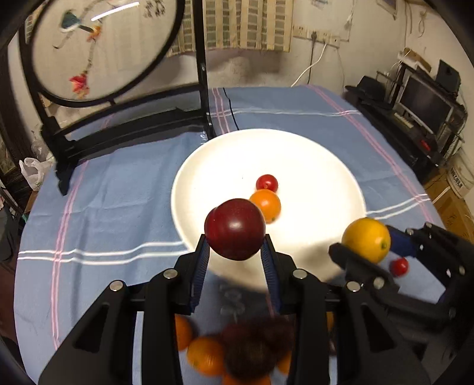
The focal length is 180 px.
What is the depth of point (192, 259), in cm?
9.3
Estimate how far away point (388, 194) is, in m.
0.251
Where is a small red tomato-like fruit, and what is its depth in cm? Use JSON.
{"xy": [267, 183], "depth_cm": 22.8}
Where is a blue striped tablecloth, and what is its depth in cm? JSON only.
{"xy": [104, 207], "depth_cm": 23.9}
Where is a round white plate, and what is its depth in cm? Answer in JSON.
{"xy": [222, 154], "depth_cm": 28.4}
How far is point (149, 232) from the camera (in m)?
0.215
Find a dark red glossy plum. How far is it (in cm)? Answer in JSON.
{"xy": [235, 229], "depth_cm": 10.2}
